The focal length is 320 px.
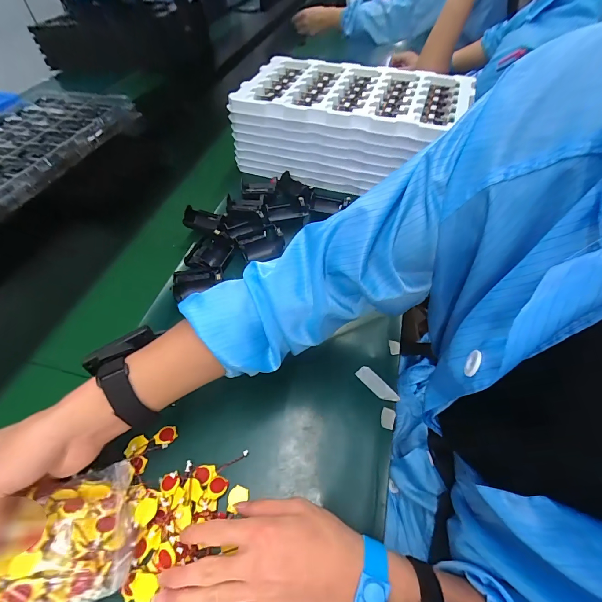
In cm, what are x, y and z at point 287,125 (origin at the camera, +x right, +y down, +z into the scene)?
(-2.5, -32.3, 59.6)

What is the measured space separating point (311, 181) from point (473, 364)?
0.528 meters

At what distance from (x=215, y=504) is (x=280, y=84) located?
708 millimetres

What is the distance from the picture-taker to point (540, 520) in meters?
0.227

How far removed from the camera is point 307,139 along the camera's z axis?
595 millimetres

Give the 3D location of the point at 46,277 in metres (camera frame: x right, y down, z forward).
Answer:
(-0.512, -0.048, 0.654)

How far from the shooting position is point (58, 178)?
0.693 meters

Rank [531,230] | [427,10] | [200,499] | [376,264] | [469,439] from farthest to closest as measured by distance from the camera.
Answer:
1. [427,10]
2. [469,439]
3. [200,499]
4. [376,264]
5. [531,230]

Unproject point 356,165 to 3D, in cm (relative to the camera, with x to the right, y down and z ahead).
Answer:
(10.1, -24.8, 59.4)

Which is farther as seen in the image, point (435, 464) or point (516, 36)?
point (516, 36)

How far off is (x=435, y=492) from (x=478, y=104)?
440 mm

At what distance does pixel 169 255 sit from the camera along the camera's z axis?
0.606 metres

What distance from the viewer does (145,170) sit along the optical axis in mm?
966

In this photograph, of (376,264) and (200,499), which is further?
(200,499)

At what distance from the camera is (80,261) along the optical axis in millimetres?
667

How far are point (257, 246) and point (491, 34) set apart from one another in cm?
85.7

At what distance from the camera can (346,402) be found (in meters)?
0.400

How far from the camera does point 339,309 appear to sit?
0.311 metres

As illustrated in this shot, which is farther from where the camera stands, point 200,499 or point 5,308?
point 5,308

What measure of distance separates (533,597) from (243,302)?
317 mm

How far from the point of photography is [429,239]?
25.8 centimetres

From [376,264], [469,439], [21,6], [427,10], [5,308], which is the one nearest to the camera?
[376,264]

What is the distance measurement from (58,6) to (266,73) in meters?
1.502
